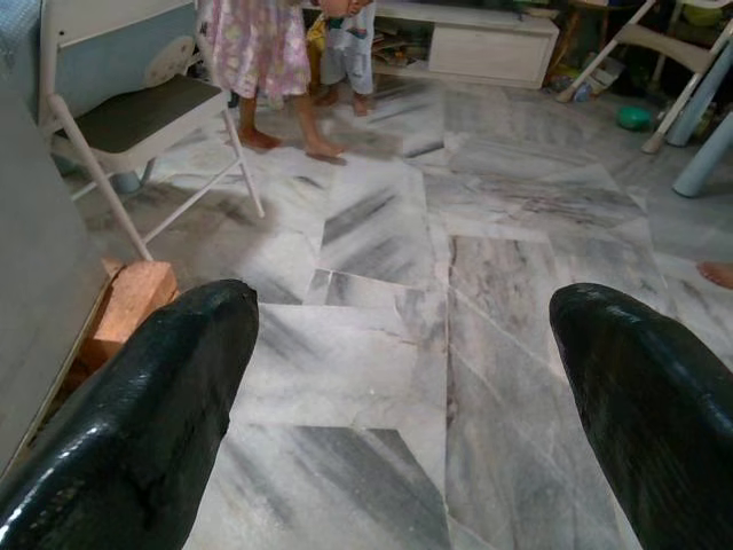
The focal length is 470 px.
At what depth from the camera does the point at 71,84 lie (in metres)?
0.830

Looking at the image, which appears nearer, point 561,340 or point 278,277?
point 561,340

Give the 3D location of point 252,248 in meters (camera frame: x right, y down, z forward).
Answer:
(-0.319, -0.065, 1.290)

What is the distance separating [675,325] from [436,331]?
107.1 cm

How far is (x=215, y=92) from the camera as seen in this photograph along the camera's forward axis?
1.101 m

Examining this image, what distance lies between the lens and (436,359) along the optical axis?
1.072 metres

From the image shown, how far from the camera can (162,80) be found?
1.070 m

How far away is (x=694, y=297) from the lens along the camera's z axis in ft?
4.288

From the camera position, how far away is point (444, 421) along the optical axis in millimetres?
963

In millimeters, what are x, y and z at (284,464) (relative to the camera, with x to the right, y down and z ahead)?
(-156, 363, 871)

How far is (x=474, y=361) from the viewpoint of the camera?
107.6cm

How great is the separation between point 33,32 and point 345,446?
871 millimetres

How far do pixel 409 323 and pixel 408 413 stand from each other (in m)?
0.241

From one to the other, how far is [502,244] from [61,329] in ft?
3.693

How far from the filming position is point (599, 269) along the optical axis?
1356 mm

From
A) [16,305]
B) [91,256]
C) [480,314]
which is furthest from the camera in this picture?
[480,314]

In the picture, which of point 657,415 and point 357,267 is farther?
point 357,267

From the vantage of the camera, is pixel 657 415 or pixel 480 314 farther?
pixel 480 314

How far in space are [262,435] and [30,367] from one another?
1.365ft

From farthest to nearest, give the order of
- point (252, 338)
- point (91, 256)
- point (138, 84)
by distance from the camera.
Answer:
point (138, 84) → point (91, 256) → point (252, 338)

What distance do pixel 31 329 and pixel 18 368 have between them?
56 mm

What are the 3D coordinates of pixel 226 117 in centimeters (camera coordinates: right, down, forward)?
(-35.9, -39.1, 117.7)

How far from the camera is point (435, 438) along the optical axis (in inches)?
36.79
